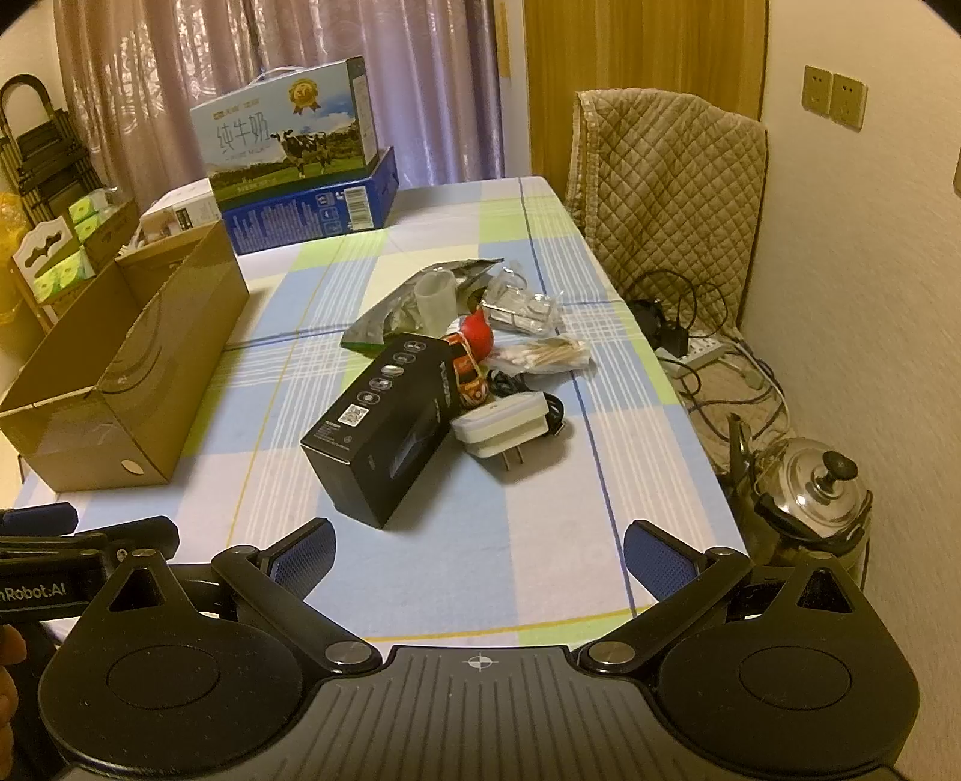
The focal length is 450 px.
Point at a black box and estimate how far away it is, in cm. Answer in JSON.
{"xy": [368, 449], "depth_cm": 27.2}
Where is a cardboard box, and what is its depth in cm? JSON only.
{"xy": [101, 408], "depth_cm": 27.5}
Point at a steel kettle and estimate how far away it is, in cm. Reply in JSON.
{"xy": [799, 497], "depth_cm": 46.3}
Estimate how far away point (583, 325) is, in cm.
46.4
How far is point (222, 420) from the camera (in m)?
0.410
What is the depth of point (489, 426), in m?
0.304
